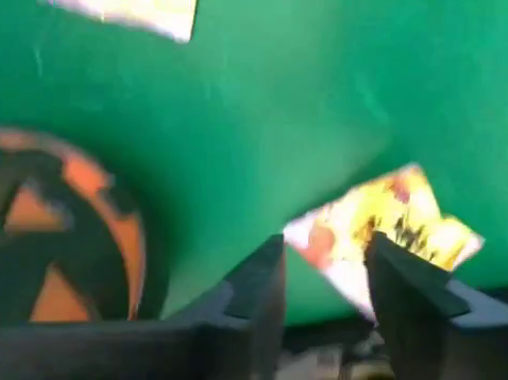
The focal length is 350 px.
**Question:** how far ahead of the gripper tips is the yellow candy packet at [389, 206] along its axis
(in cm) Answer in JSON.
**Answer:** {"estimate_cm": 5.5}

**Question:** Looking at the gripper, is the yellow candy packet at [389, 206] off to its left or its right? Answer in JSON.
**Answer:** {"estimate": "right"}

